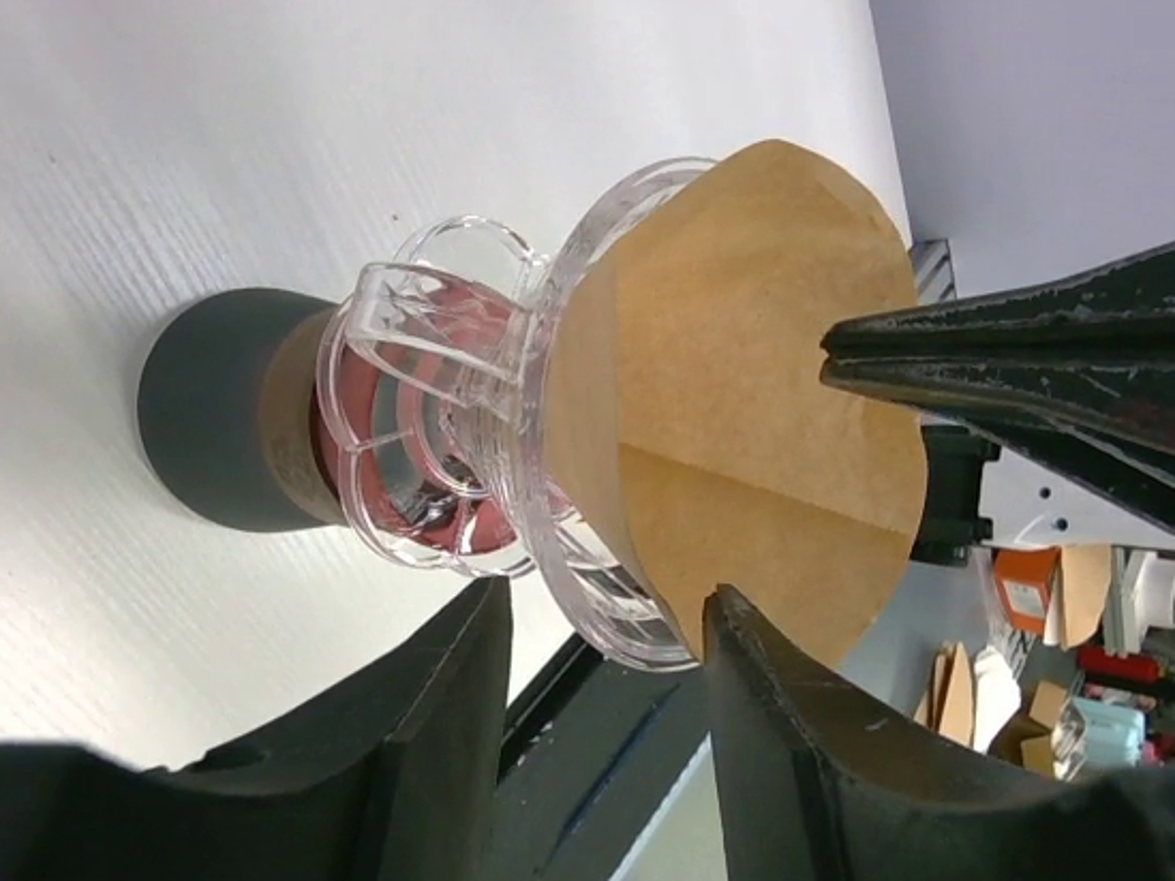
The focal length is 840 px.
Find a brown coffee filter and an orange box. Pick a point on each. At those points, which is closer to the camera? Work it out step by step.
Brown coffee filter: at (769, 462), depth ≈ 16.4 cm
Orange box: at (1026, 574), depth ≈ 90.7 cm
Comparison: 16.4 < 90.7
Answer: brown coffee filter
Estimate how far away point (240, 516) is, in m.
0.29
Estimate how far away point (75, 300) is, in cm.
26.6
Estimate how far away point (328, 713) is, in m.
0.09
